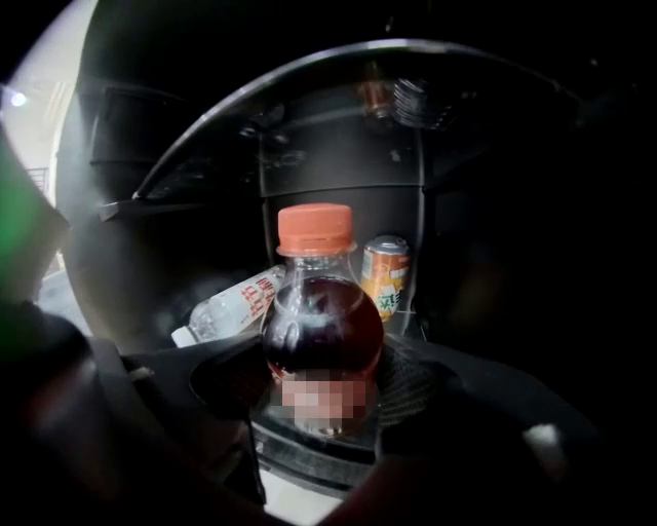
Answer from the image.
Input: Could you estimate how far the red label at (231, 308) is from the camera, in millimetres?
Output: I'd say 186 mm.
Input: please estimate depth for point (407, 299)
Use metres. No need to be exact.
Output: 0.24 m or so.
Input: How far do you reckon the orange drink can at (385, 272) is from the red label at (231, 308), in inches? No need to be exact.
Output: Close to 8 in.
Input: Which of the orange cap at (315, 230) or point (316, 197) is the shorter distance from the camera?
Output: I'd say the orange cap at (315, 230).
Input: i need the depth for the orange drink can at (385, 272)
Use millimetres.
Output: I'd say 196 mm.
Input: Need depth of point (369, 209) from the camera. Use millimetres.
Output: 237 mm.
